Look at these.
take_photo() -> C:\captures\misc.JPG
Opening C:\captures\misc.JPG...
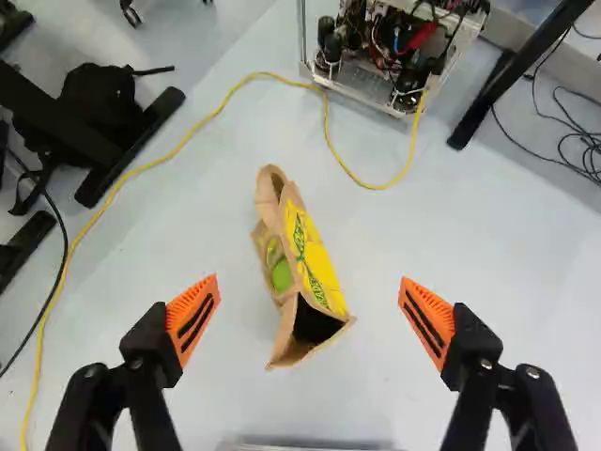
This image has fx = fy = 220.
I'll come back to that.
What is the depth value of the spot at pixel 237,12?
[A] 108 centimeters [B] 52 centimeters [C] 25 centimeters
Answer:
A
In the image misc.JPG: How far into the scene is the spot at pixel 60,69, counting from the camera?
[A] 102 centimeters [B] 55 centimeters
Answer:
A
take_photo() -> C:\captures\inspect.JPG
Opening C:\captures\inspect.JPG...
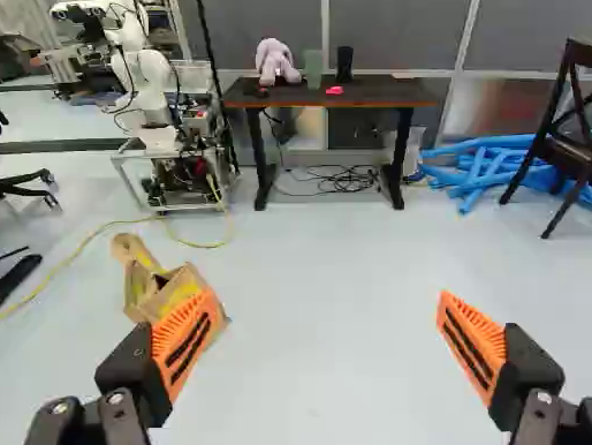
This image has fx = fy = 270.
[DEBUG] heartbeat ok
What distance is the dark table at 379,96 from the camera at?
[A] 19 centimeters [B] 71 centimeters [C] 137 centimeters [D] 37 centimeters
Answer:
C
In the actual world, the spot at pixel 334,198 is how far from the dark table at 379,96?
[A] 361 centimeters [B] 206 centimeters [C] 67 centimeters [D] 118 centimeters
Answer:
C
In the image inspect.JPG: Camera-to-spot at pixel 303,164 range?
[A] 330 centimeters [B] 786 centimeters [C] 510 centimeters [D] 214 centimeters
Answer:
D
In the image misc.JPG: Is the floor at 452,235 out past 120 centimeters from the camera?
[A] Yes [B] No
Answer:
B
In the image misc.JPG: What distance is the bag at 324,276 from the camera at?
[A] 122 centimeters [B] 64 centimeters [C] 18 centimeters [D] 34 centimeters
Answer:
B
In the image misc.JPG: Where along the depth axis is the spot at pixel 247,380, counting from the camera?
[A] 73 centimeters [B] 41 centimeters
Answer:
A
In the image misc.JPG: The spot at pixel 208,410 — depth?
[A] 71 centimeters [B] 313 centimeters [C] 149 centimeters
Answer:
A
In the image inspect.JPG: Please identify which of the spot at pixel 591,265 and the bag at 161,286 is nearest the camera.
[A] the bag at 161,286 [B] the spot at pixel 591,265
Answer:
A
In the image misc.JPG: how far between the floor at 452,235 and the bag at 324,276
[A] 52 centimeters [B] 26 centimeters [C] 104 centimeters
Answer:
A
